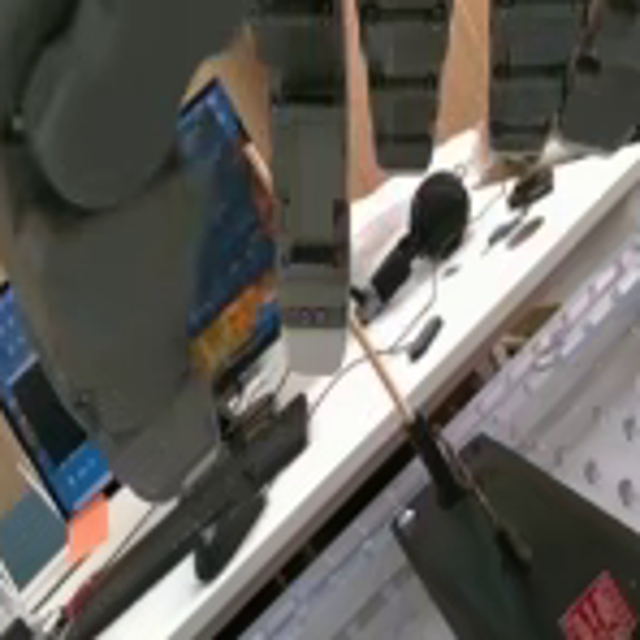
The range from the camera to the spot at (71, 525) is 1010 millimeters.
The distance between the camera and the spot at (482, 240) comes out to 915 millimeters.
Relative to the camera, the spot at (425, 529) sits at a depth of 303 millimeters.
The spot at (577, 594) sits 202 millimeters from the camera.
Between the spot at (71, 525) and the spot at (283, 508), the distance is 507 millimeters.
